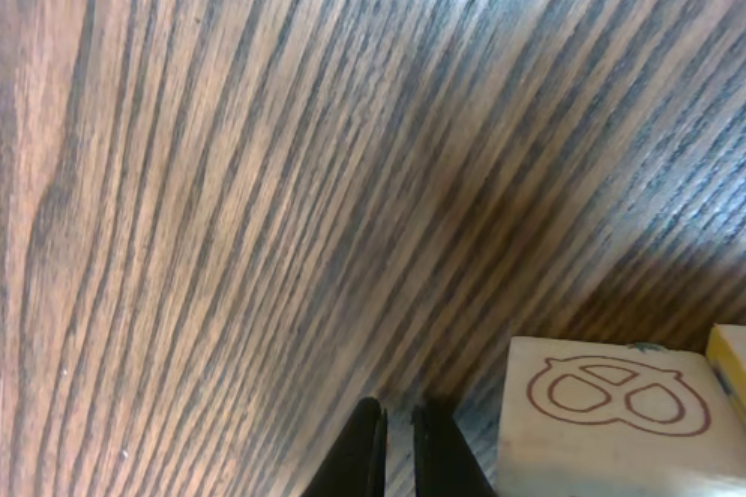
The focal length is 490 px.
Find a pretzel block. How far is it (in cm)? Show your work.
Location: (626, 446)
Edge pixels: (500, 428), (742, 428)
Apparent span = 742 - 500 = 242 px
Real span ≈ 3.0 cm
Distance from the camera = focal length * real span / apparent span = 490 * 3.0 / 242 = 6.1 cm
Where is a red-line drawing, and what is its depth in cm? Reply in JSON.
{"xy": [620, 379], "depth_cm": 7.0}
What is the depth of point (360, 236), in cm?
8.7
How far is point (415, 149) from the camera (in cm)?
7.9
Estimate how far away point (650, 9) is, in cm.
6.3
